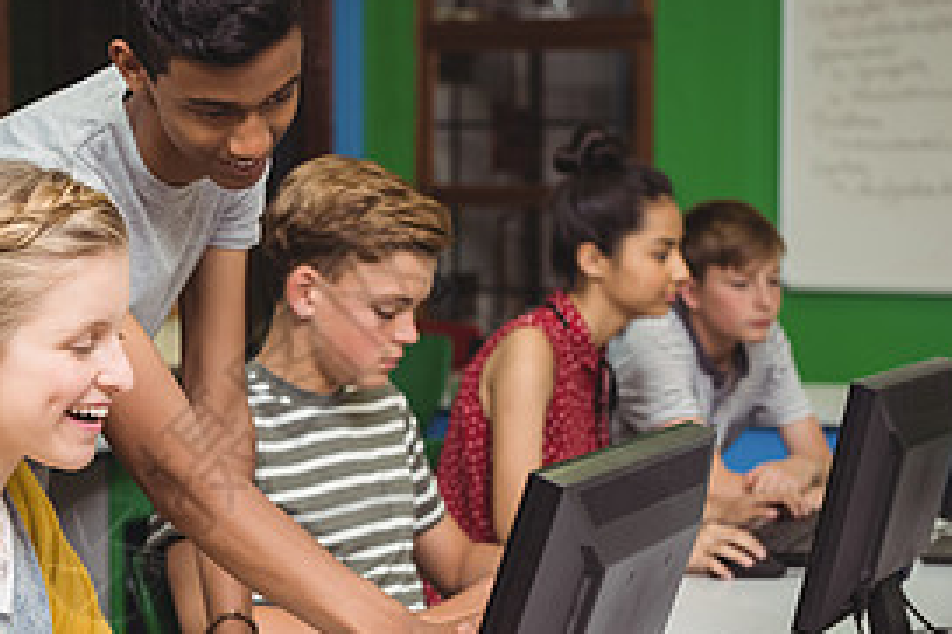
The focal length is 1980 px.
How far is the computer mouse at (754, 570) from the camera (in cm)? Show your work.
Edge pixels: (730, 569), (787, 567)
Real span ≈ 7.6 cm
Apparent span = √((787 - 730)² + (569 - 567)²) = 57 px
Depth = focal length · real span / apparent span = 1980 · 7.6 / 57 = 264.0 cm
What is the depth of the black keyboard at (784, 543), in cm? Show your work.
Edge pixels: (758, 536), (814, 536)
Real span ≈ 7.9 cm
Apparent span = 814 - 758 = 56 px
Depth = focal length · real span / apparent span = 1980 · 7.9 / 56 = 279.3 cm
